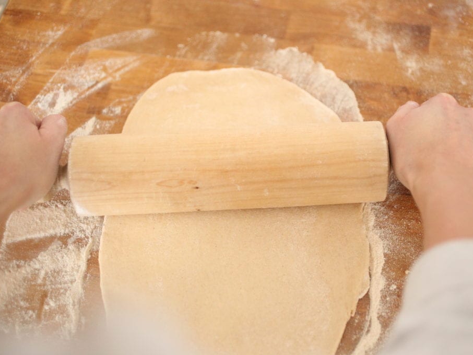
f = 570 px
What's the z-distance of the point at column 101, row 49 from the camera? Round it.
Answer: About 59 cm.
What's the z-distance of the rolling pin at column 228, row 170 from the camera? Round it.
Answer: About 45 cm.
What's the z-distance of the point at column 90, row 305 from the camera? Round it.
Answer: About 48 cm.
